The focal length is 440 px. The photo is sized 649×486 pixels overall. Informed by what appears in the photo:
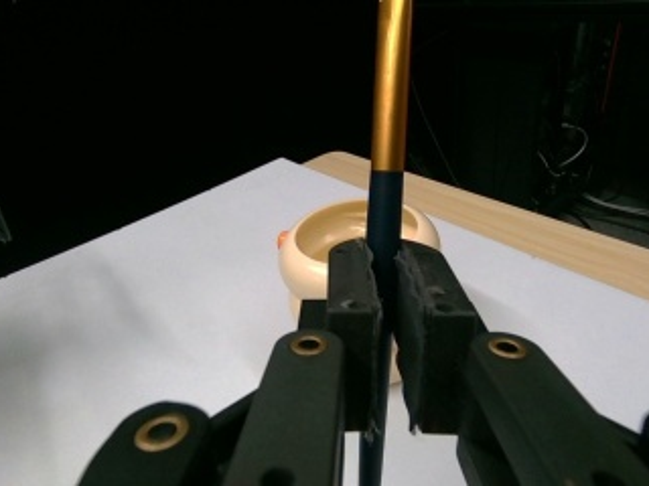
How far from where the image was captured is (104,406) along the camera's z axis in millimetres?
322

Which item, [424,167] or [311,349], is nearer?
[311,349]

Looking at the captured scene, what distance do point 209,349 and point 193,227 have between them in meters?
0.21

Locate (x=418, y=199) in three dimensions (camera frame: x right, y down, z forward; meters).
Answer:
(0.117, -0.054, 0.543)

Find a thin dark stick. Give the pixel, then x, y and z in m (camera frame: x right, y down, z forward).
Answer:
(390, 112), at (0.012, -0.025, 0.082)

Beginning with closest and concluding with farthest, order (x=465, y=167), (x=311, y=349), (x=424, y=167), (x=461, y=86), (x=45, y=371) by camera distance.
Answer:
1. (x=311, y=349)
2. (x=45, y=371)
3. (x=461, y=86)
4. (x=465, y=167)
5. (x=424, y=167)

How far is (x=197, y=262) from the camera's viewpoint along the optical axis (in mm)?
465

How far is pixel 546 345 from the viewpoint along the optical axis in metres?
0.30

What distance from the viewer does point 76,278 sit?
0.48 meters

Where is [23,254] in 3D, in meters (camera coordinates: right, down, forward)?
(-0.658, 0.024, 0.975)

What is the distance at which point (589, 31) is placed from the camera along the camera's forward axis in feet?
4.57

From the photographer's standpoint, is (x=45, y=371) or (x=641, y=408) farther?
(x=45, y=371)

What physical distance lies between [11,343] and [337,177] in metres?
0.42

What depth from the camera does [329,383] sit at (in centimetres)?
5.8

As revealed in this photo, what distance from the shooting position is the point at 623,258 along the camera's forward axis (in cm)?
39.1

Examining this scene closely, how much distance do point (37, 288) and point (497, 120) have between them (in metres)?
1.23

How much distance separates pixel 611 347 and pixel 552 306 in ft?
0.16

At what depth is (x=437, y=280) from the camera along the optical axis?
79 mm
